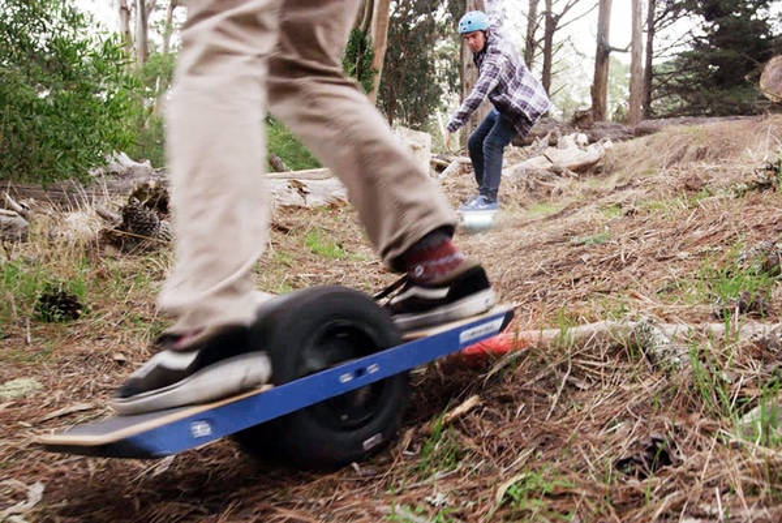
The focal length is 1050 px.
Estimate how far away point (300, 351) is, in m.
1.669
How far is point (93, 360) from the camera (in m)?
2.398
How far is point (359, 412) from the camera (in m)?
1.748
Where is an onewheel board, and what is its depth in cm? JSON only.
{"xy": [267, 397], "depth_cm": 160.6}
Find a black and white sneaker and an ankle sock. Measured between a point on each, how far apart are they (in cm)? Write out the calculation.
Black and white sneaker: at (193, 371), depth ≈ 158.8 cm
Ankle sock: at (432, 257), depth ≈ 190.6 cm
Difference across the image ≈ 41.0 cm
Depth difference = 190.6 − 158.8 = 31.8 cm
Distance = √(difference across the image² + depth difference²) = √(41.0² + 31.8²) = 51.9 cm
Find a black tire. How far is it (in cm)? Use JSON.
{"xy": [321, 348], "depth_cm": 171.9}
